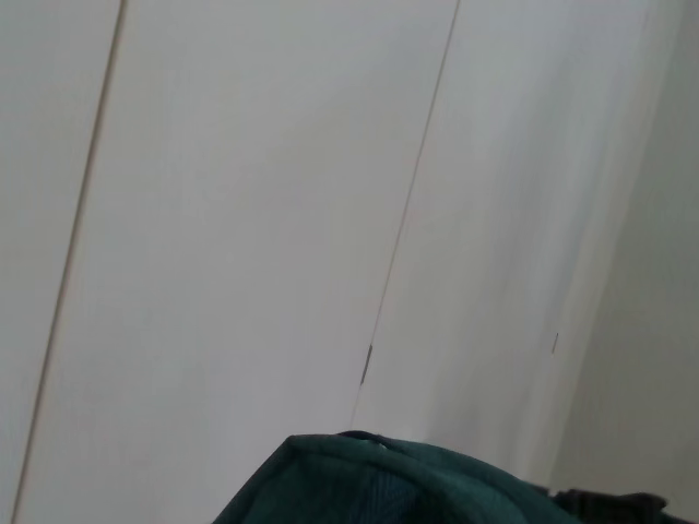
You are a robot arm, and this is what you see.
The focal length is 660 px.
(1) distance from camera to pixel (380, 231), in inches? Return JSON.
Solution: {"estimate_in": 25.1}
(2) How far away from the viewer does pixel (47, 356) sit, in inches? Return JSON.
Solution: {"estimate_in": 14.6}
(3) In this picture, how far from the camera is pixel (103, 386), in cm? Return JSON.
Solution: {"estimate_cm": 40.9}
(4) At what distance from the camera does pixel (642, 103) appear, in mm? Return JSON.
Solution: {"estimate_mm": 1395}
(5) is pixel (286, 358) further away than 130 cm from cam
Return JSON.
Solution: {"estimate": false}
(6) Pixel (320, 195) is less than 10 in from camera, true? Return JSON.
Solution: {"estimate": false}
